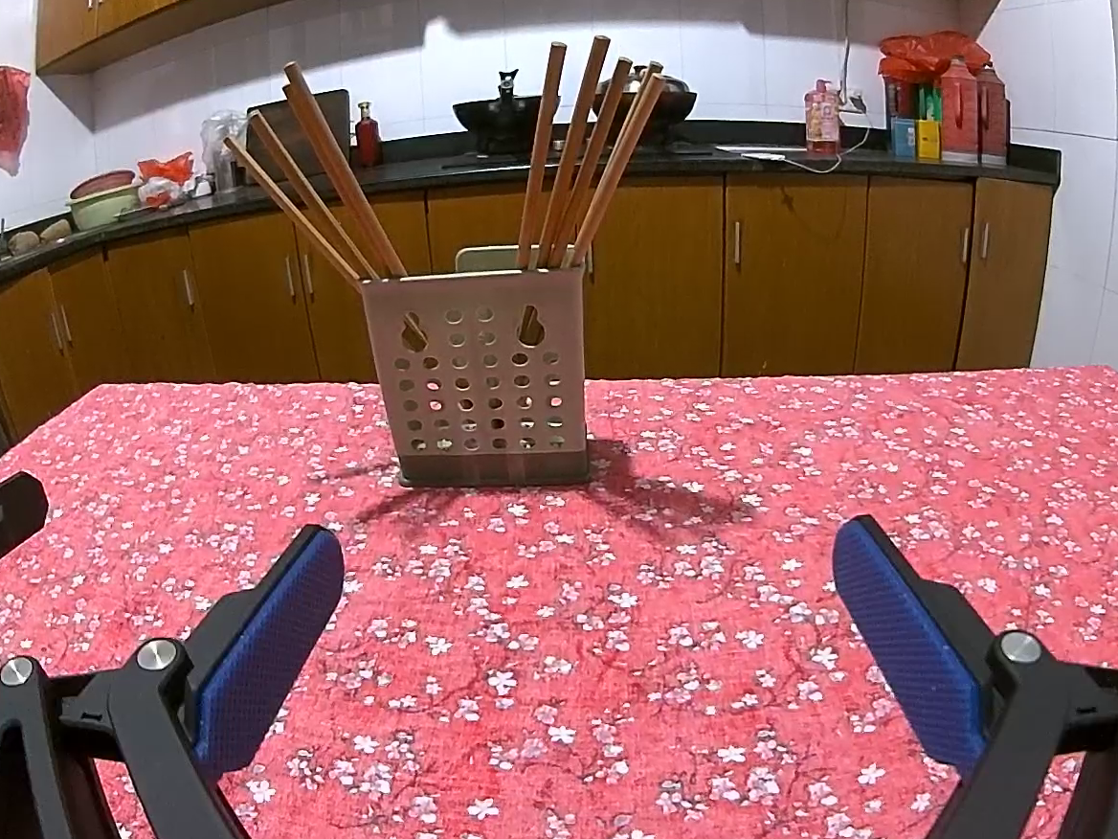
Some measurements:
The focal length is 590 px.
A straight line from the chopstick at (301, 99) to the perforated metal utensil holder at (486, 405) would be 0.209 meters long.
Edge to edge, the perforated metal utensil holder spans 0.127 meters.
